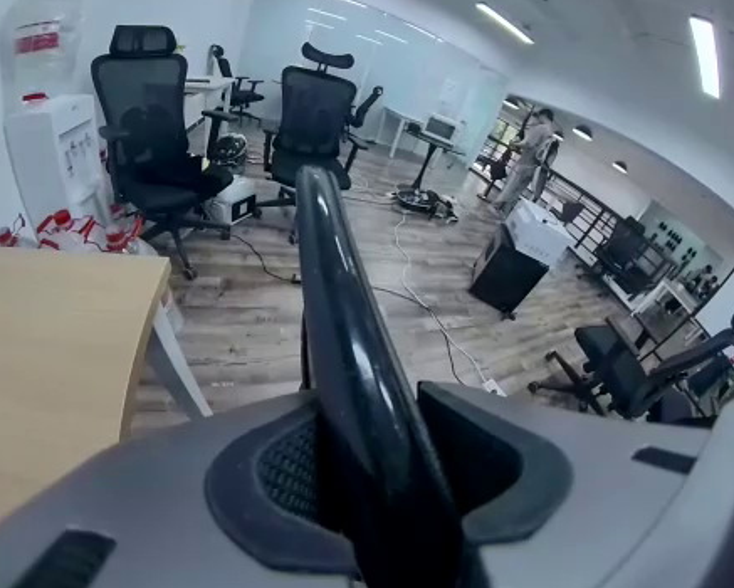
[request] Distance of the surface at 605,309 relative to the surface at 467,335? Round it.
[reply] Close to 2.7 m.
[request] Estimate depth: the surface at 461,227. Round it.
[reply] About 2.7 m from the camera.
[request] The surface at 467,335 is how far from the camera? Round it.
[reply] Approximately 1.5 m.
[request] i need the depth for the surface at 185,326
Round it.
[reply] The depth is 1.0 m.
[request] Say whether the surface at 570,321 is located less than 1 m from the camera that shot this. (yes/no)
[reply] no
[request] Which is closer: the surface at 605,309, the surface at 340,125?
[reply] The surface at 340,125 is closer to the camera.
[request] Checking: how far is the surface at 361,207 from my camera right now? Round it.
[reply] Estimated at 2.3 m.
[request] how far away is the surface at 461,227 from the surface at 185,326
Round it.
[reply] It's about 2.7 m.
